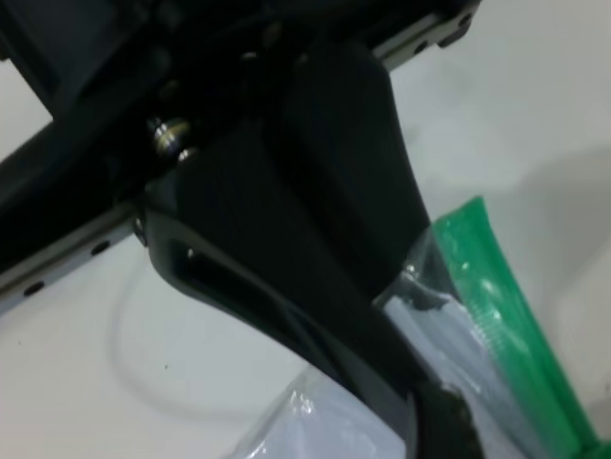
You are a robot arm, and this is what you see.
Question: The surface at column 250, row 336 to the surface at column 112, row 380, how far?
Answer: ~6.2 cm

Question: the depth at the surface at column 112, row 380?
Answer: ~29.9 cm

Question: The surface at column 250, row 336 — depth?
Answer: ~28.0 cm

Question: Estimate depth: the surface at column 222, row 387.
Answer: ~27.4 cm

